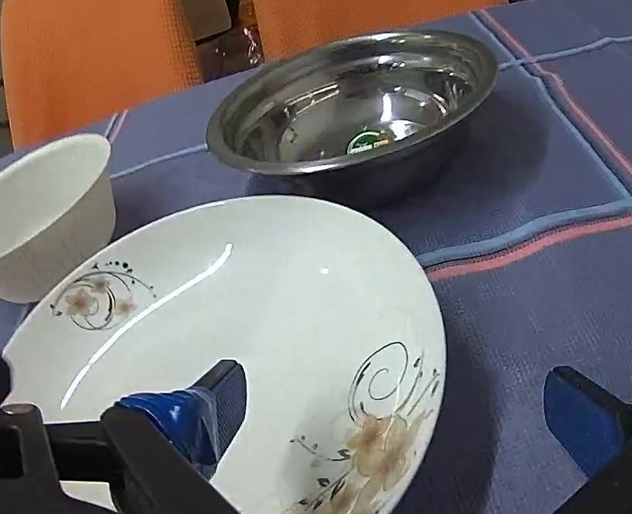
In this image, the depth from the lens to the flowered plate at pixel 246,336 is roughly 22.0 cm.
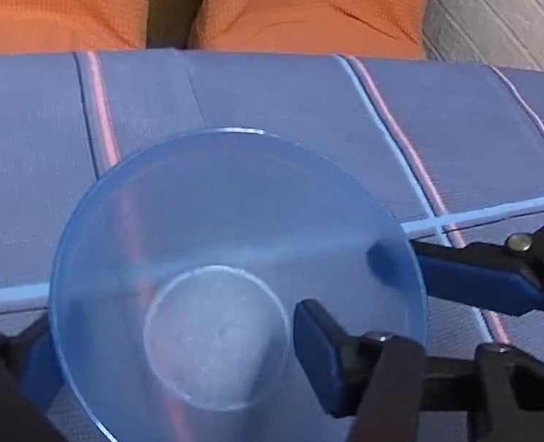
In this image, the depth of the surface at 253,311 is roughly 14.9 cm.
